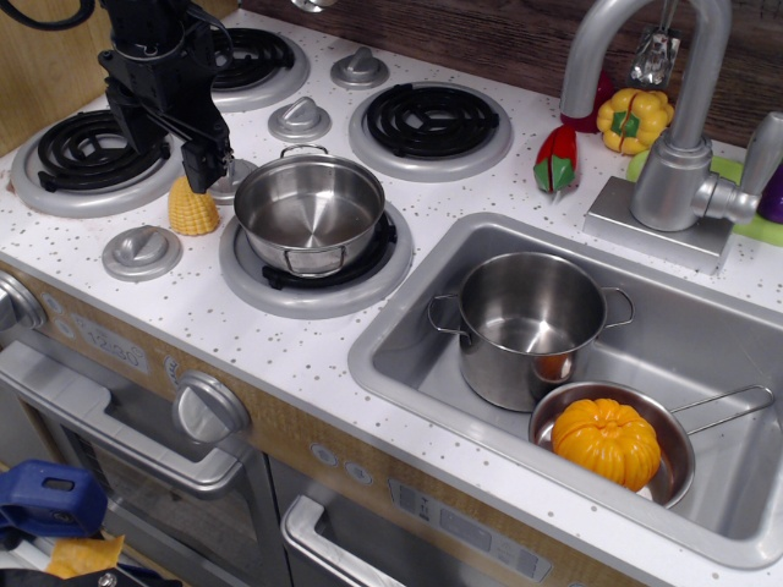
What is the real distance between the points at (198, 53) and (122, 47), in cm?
4.6
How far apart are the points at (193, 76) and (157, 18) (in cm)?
5.7
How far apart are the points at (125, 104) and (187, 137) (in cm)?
4.9
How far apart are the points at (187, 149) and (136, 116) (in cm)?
6.2
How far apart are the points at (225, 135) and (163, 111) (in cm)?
4.1
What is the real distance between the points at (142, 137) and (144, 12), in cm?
13.0
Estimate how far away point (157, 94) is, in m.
0.430
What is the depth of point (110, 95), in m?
0.465
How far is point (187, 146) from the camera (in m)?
0.449
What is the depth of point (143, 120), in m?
0.493
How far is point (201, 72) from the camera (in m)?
0.447
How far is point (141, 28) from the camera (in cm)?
39.4
